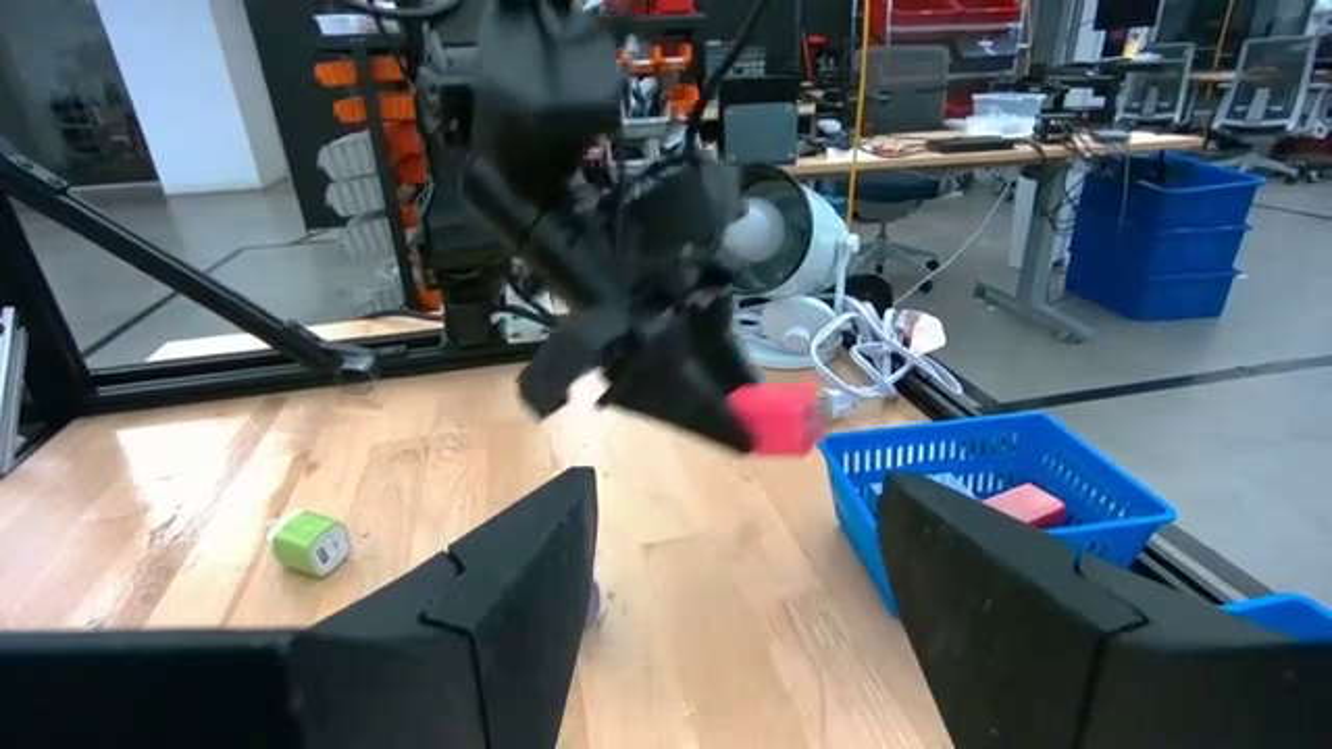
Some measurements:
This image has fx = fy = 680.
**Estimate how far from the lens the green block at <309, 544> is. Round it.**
39 centimeters.

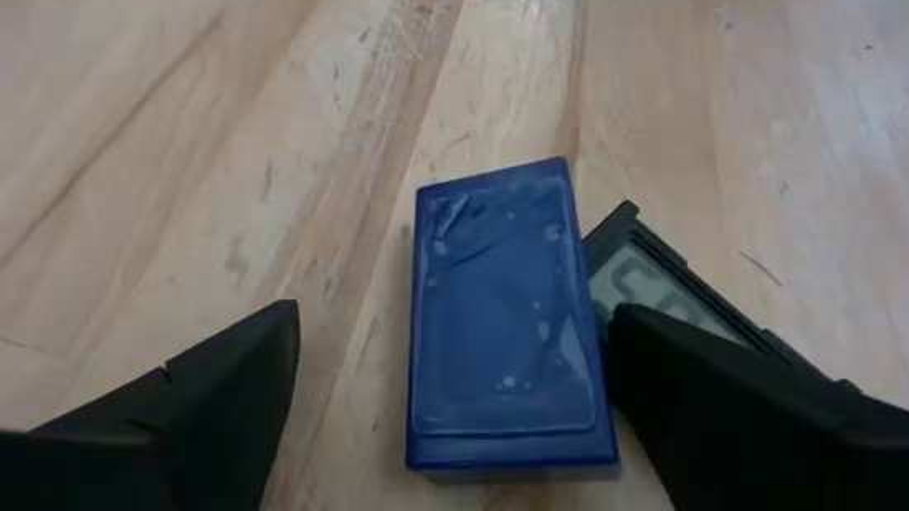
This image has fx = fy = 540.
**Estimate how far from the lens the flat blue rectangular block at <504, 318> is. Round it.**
10 centimeters.

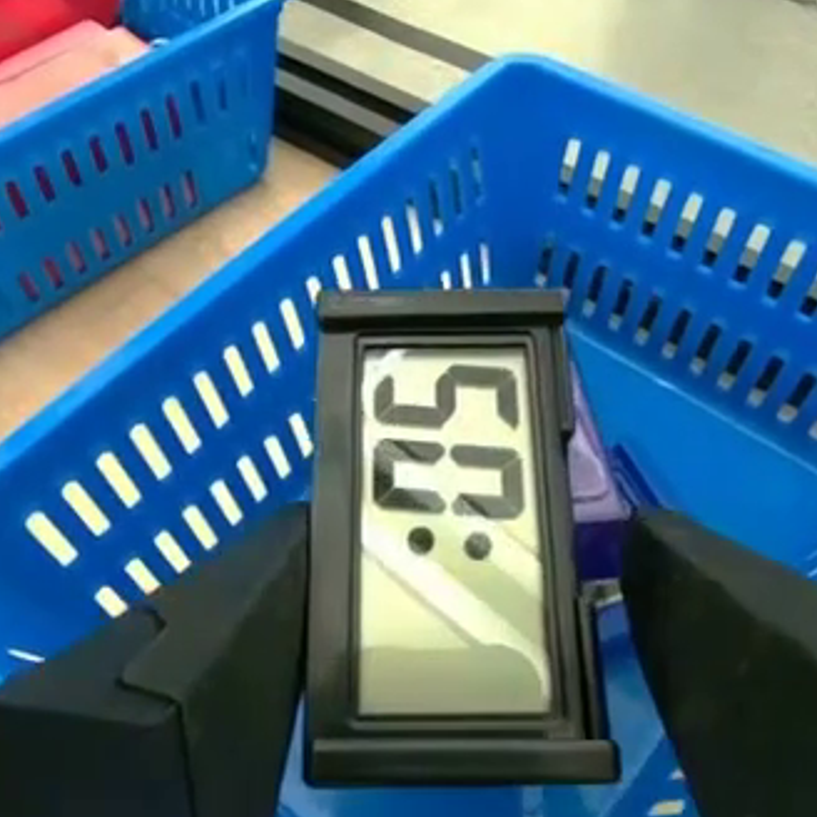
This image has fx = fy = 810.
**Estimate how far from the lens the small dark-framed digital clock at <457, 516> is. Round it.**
10 centimeters.

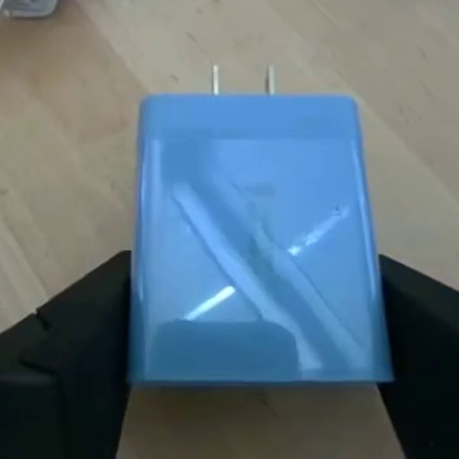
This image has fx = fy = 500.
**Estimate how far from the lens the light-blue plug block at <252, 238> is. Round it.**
9 centimeters.

